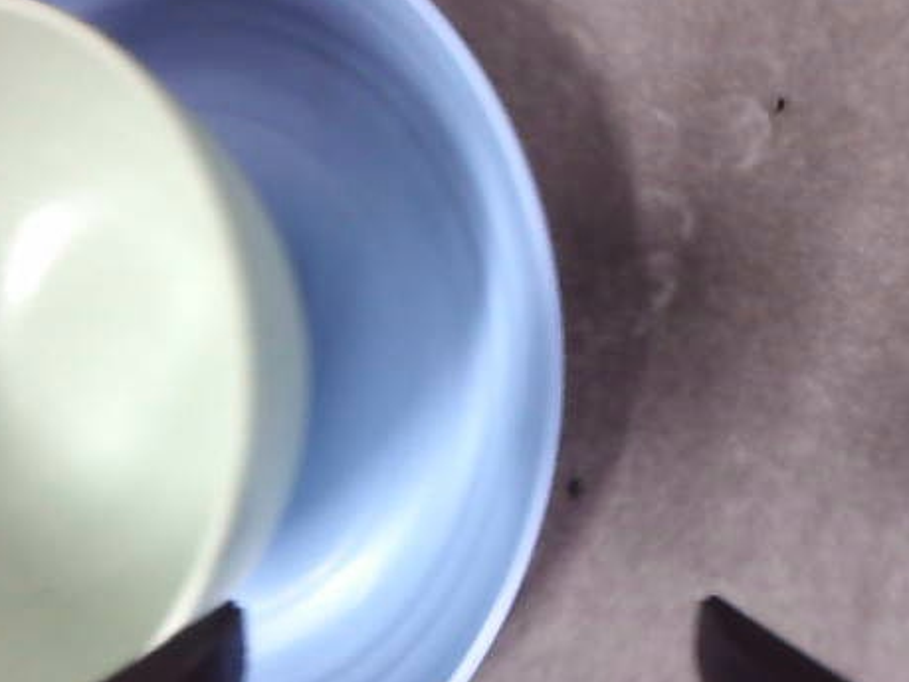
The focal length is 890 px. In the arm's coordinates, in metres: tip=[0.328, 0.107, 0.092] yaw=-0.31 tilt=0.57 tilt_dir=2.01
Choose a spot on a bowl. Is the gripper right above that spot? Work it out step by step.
Bowl: at (14, 340)
Where the gripper would land: (603, 569)
Offset right in the picture ≈ -0.143 m
Offset up in the picture ≈ 0.051 m
Picture right, in the arm's axes = (cos(yaw), sin(yaw)) = (cos(-0.31), sin(-0.31)) = (0.952, -0.305)
Picture up, in the arm's axes = (-sin(yaw), cos(yaw)) = (0.305, 0.952)
Move = offset right × picture right + offset up × picture up = -0.143 × (0.952, -0.305) + 0.051 × (0.305, 0.952) = (-0.121, 0.092) m
Target = tip + move = (0.328, 0.107) + (-0.121, 0.092) = (0.207, 0.199) m
Length of the move = √((-0.121)² + 0.092²) = 0.152 m
Lined up (within 0.02 m)? 0.152 ≥ 0.02, so no
